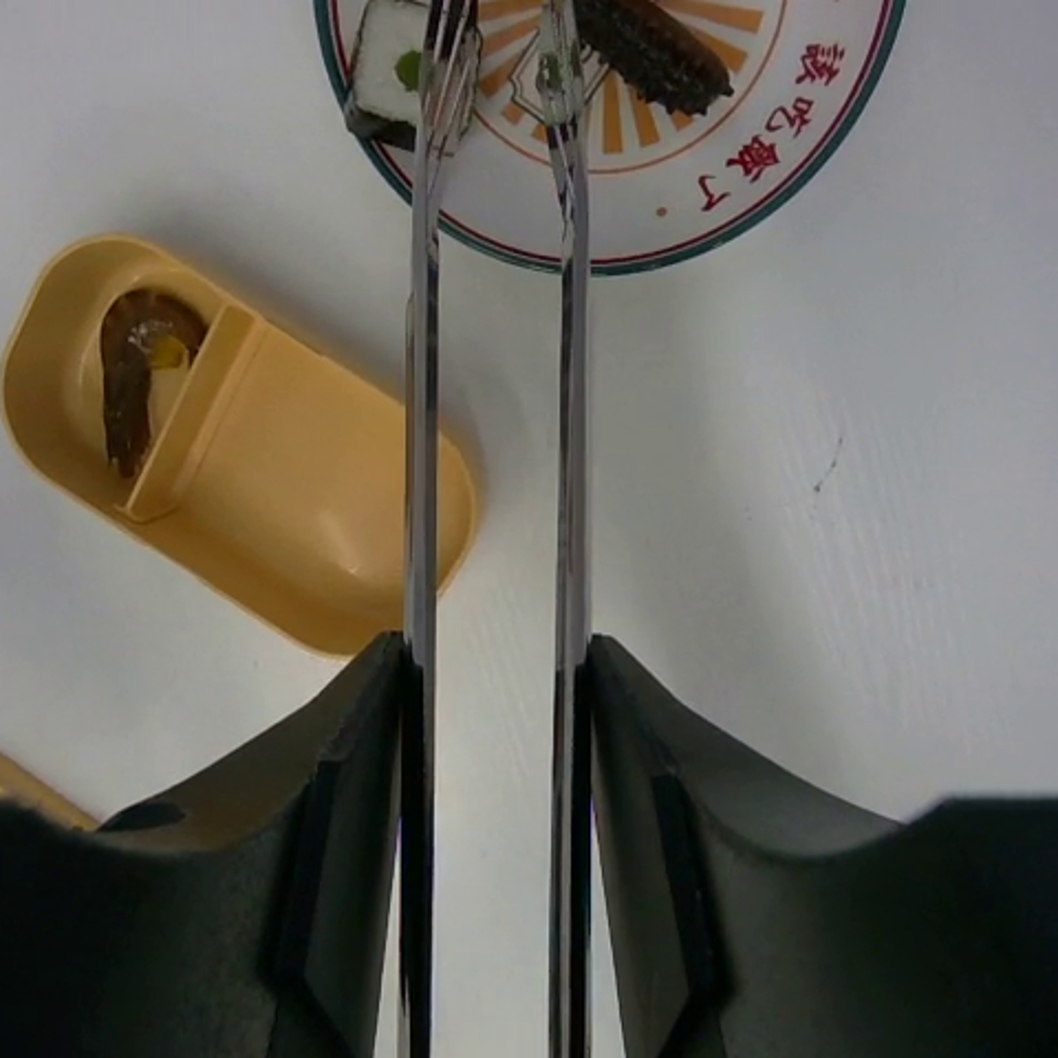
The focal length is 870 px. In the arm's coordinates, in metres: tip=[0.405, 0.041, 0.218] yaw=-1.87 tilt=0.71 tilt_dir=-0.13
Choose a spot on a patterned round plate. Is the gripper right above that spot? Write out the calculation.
Patterned round plate: pixel (679, 181)
Going straight down, the gripper lands at: (573, 501)
Error right in the picture ≈ 0.039 m
Error up in the picture ≈ 0.118 m
Picture right, in the arm's axes = (cos(yaw), sin(yaw)) = (cos(-1.87), sin(-1.87)) = (-0.295, -0.956)
Picture up, in the arm's axes = (-sin(yaw), cos(yaw)) = (0.956, -0.295)
Move = error right · picture right + error up · picture up = 0.039 · (-0.295, -0.956) + 0.118 · (0.956, -0.295) = (0.101, -0.072) m
Goal = tip + move = (0.405, 0.041) + (0.101, -0.072) = (0.506, -0.031) m
Length of the move = √(0.101² + (-0.072)²) = 0.124 m
Lined up (within 0.02 m)? 0.124 ≥ 0.02, so no
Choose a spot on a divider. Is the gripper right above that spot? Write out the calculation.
Divider: pixel (234, 336)
Going straight down, the gripper lands at: (573, 501)
Error right in the picture ≈ -0.130 m
Error up in the picture ≈ 0.066 m
Picture right, in the arm's axes = (cos(yaw), sin(yaw)) = (cos(-1.87), sin(-1.87)) = (-0.295, -0.956)
Picture up, in the arm's axes = (-sin(yaw), cos(yaw)) = (0.956, -0.295)
Move = error right · picture right + error up · picture up = -0.130 · (-0.295, -0.956) + 0.066 · (0.956, -0.295) = (0.101, 0.105) m
Goal = tip + move = (0.405, 0.041) + (0.101, 0.105) = (0.506, 0.146) m
Length of the move = √(0.101² + 0.105²) = 0.146 m
Lined up (within 0.02 m)? 0.146 ≥ 0.02, so no
